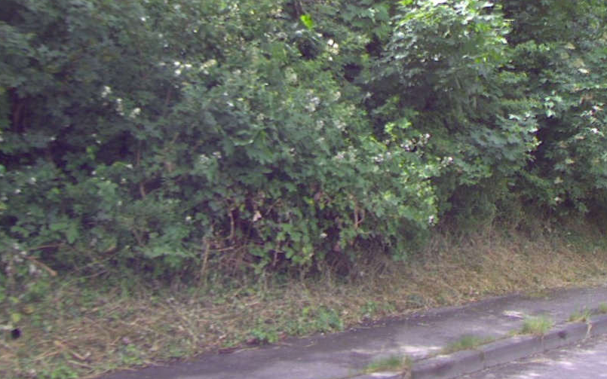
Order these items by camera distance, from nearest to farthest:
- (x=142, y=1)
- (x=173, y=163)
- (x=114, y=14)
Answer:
(x=114, y=14)
(x=173, y=163)
(x=142, y=1)

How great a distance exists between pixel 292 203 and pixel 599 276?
5.58 meters

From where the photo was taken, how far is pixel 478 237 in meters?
10.5

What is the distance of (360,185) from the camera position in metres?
7.57

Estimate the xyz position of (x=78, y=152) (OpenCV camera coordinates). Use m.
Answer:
(-1.99, -0.31, 6.45)

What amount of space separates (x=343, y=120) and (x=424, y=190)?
1225 millimetres

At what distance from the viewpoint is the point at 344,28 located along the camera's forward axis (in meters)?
8.95

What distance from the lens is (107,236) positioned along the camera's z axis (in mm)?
5994

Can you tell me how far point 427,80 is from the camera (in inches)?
345

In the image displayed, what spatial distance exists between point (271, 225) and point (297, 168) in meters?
0.59

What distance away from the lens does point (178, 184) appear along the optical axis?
262 inches

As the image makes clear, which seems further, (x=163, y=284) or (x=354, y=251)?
(x=354, y=251)

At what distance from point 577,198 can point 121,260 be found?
9663 mm

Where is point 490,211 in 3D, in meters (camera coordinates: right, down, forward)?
(2.63, 0.29, 11.03)

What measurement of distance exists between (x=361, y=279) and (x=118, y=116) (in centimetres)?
335

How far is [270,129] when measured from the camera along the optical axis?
23.1ft

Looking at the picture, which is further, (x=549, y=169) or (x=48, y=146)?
(x=549, y=169)

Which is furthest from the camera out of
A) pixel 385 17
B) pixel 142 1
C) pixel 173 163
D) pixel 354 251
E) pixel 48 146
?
pixel 385 17

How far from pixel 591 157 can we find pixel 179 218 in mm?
7492

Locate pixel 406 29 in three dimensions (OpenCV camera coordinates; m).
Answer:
(1.16, -1.76, 8.65)

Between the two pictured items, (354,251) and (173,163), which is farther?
(354,251)

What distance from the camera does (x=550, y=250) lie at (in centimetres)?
1154

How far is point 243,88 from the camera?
23.6ft
